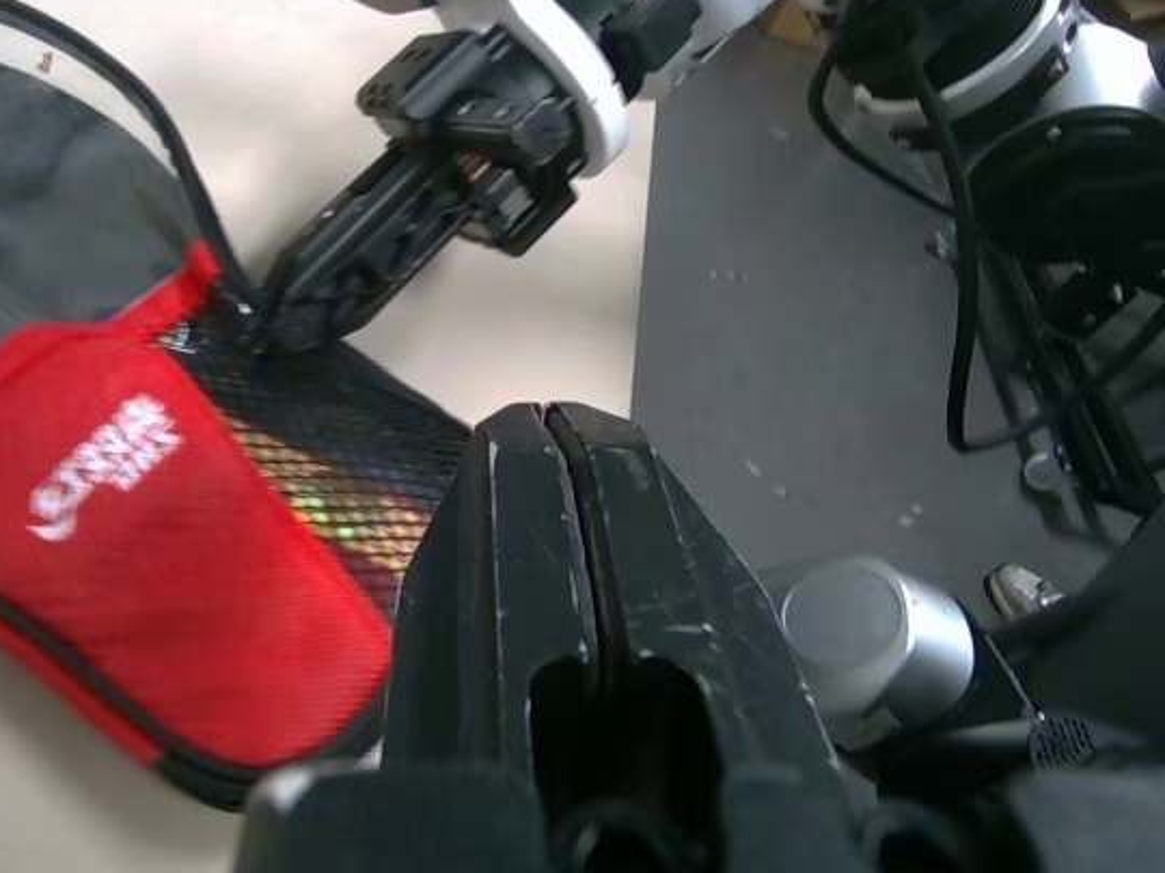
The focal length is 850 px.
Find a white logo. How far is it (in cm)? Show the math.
Location: (126, 447)
Edge pixels: (32, 531), (165, 411)
Size in the image = √((165 − 32)² + (531 − 411)²) = 179 px
True size ≈ 4.2 cm
Distance from the camera = focal length × true size / size in the image = 850 × 4.2 / 179 = 19.9 cm
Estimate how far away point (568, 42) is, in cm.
22.9
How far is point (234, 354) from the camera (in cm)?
25.5
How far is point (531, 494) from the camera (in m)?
0.071
